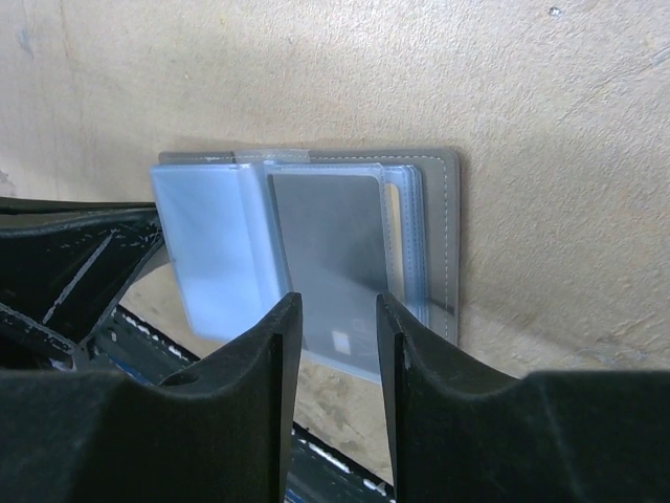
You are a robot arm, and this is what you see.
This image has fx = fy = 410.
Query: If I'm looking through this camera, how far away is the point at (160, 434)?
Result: about 4.2 centimetres
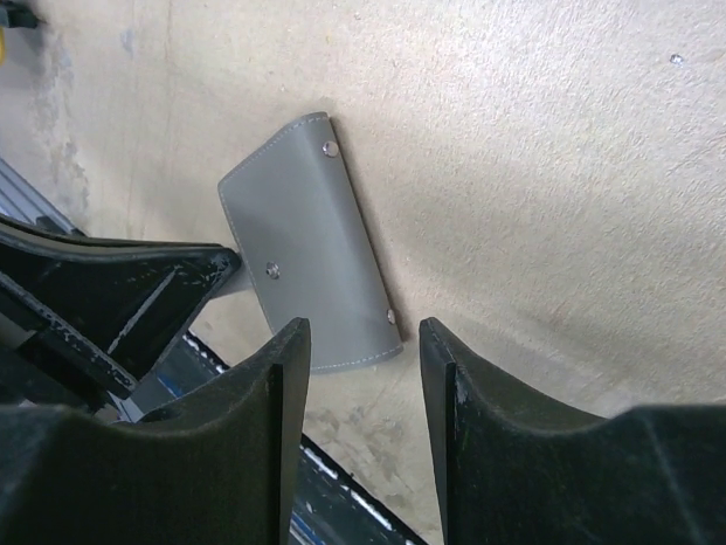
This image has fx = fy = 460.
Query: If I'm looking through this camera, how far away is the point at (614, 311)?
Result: about 14.0 centimetres
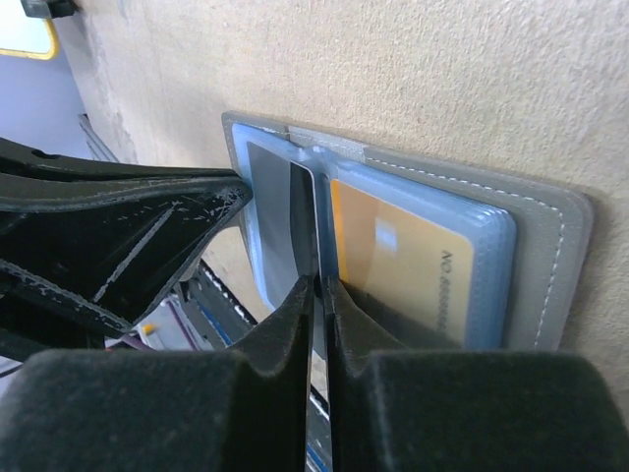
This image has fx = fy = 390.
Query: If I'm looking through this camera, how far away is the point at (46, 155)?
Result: about 15.2 centimetres
